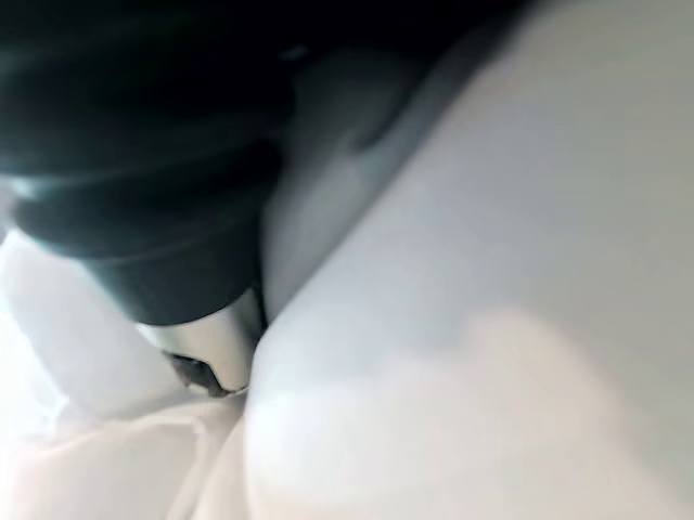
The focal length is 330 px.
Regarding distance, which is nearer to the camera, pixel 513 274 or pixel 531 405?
pixel 531 405

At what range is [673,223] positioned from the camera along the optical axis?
0.083m

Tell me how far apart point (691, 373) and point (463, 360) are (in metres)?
0.042

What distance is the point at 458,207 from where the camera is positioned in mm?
110

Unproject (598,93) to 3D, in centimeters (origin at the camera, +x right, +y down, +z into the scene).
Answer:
(7.3, -5.0, 9.1)

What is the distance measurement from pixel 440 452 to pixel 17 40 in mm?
107

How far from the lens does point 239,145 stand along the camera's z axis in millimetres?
74

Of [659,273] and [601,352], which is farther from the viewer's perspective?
[659,273]

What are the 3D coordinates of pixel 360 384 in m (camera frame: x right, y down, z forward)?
(0.006, 0.030, 0.088)

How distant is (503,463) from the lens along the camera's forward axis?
6.9cm

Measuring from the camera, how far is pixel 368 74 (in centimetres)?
8.1

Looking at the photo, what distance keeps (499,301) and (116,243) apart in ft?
0.295

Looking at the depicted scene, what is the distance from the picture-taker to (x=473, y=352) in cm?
7.5

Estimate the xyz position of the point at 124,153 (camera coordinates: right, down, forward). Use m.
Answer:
(-0.040, -0.023, 0.062)

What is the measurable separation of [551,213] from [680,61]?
4.8 centimetres

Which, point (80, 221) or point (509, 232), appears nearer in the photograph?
point (80, 221)

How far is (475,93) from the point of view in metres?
0.106

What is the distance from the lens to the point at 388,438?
82 mm

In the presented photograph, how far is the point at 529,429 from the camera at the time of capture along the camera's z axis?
0.221ft

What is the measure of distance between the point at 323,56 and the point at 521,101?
0.206ft

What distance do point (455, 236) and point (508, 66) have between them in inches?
2.13
